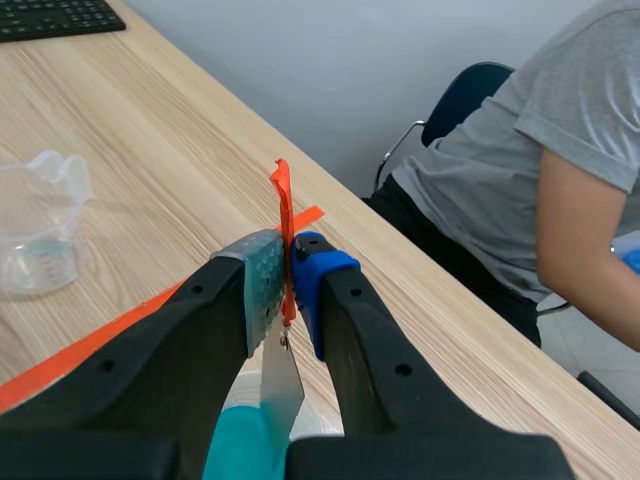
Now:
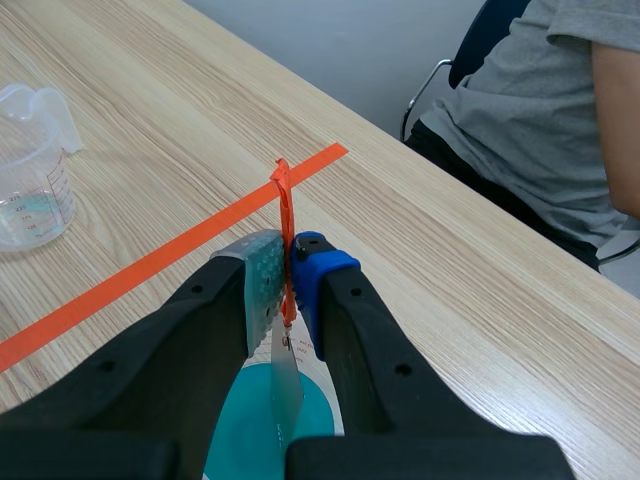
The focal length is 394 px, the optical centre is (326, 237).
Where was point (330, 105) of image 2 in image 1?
[312, 169]
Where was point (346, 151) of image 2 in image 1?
[322, 214]
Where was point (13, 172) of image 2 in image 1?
[47, 235]
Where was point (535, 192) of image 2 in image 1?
[486, 251]
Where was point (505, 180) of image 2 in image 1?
[461, 238]
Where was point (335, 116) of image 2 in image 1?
[315, 180]
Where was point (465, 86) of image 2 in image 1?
[436, 148]
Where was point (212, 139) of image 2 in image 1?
[207, 196]
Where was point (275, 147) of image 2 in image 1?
[262, 207]
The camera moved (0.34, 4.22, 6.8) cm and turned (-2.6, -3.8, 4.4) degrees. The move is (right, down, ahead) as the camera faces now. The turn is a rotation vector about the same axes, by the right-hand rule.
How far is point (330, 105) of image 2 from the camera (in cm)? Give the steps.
Same point in image 1: (312, 169)
Lens distortion: small
Without the rotation = (312, 169) rotated by (2.6, 3.8, -4.4) degrees = (332, 151)
Disparity in y = 151 - 105 = 46 px
Pixels from centre = 151 - 237 = -86 px
Depth = (focal length * move down - pixels from centre * move ahead) / disparity = (394 * 4.22 - (-86) * 6.8) / 46 = (1662.68 - (-584.8)) / 46 = 2247.48 / 46 = 48.9 cm
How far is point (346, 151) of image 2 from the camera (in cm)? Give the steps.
Same point in image 1: (322, 214)
Lens distortion: small
Without the rotation = (322, 214) rotated by (2.6, 3.8, -4.4) degrees = (346, 195)
Disparity in y = 195 - 151 = 44 px
Pixels from centre = 195 - 237 = -42 px
Depth = (focal length * move down - pixels from centre * move ahead) / disparity = (394 * 4.22 - (-42) * 6.8) / 44 = (1662.68 - (-285.6)) / 44 = 1948.28 / 44 = 44.3 cm
